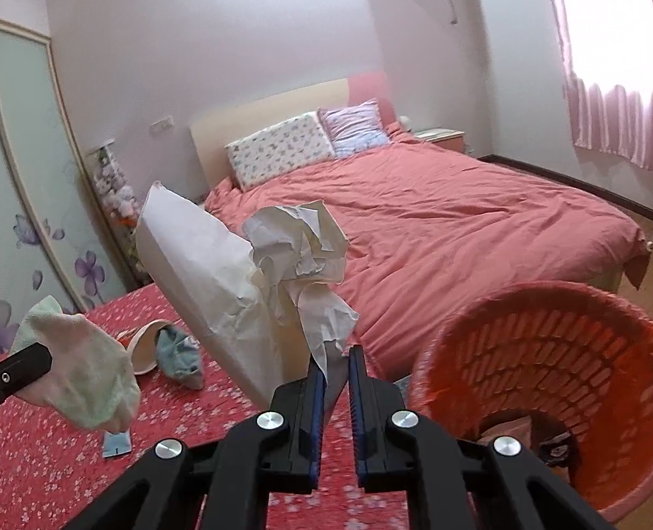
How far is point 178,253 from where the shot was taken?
114 mm

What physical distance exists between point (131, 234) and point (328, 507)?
2373 mm

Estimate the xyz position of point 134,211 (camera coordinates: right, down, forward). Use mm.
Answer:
(-1352, -383, 2031)

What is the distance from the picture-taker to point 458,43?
7.630 feet

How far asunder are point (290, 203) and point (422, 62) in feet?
6.115

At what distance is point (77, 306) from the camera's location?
4.860ft

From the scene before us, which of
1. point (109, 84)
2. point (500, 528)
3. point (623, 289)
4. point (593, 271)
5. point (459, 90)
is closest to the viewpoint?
point (500, 528)

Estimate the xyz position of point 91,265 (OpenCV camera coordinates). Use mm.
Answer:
(-1519, -8, 1741)

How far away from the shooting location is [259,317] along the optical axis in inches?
4.46

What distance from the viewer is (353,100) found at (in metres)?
2.241

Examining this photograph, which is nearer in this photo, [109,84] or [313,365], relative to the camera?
[313,365]

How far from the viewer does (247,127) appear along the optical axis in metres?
2.113

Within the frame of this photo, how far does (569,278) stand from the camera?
0.692m

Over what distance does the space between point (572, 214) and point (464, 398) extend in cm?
88.6

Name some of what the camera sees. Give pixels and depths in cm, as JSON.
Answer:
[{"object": "round orange plastic lattice basket", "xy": [553, 355], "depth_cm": 33.5}]

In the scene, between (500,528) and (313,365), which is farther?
(313,365)

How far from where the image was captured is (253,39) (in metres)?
1.947

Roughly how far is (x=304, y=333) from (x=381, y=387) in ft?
0.101
